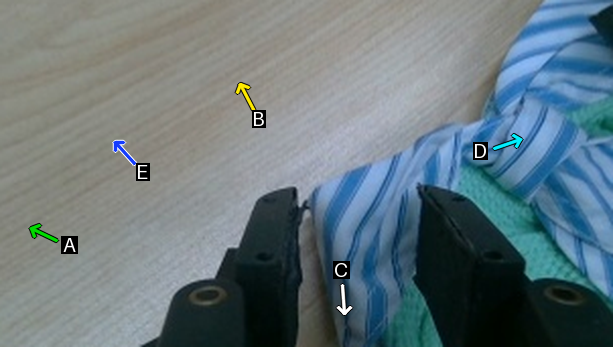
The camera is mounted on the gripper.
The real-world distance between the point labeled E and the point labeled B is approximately 4 cm.
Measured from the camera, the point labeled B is 14 cm away.
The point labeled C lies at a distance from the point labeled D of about 7 cm.
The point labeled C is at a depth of 11 cm.
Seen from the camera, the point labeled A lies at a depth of 12 cm.
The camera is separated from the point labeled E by 13 cm.
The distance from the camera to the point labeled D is 12 cm.
